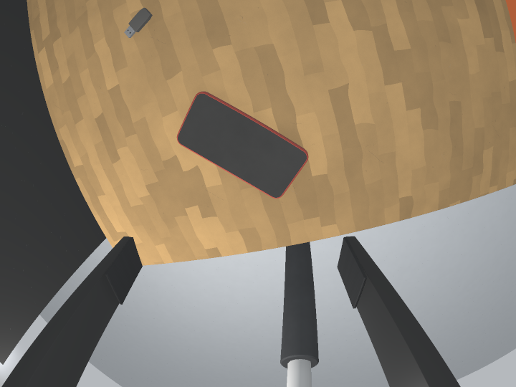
To center on the USB stick, the arm must translate left.
From the fingertips, the distance to the phone comes to 183 millimeters.
Looking down the gripper's axis, the fingertips are behind the USB stick by 193 millimeters.
Before approaching pixel (341, 125), the arm must first move 104 millimeters to the right and 34 millimeters up.
